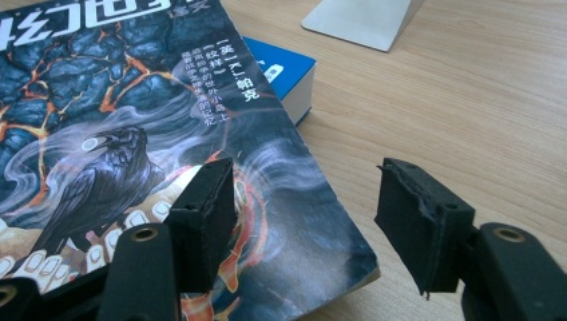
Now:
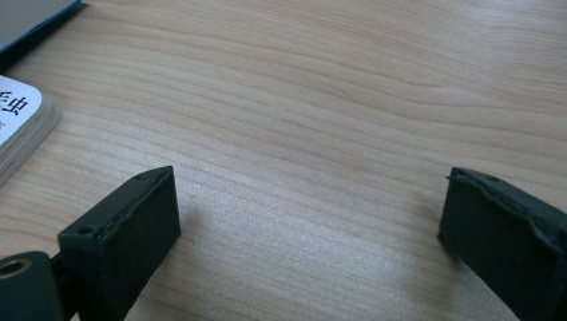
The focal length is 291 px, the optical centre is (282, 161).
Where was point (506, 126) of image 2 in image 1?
out of view
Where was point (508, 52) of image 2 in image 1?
out of view
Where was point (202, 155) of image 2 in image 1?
hidden
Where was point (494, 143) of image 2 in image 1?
out of view
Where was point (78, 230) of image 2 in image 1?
on the gripper
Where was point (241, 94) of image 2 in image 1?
hidden
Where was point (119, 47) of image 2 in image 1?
[340, 154]
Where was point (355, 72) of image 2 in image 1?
[546, 206]
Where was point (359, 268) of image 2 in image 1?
out of view
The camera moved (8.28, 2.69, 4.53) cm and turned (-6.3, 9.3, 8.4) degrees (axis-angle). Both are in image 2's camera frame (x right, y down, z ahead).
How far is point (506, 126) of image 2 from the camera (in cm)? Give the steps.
In image 1: out of view, so can't triangulate
Depth ≈ 11.7 cm
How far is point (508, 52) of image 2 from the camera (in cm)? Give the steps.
In image 1: out of view, so can't triangulate
Depth ≈ 13.6 cm
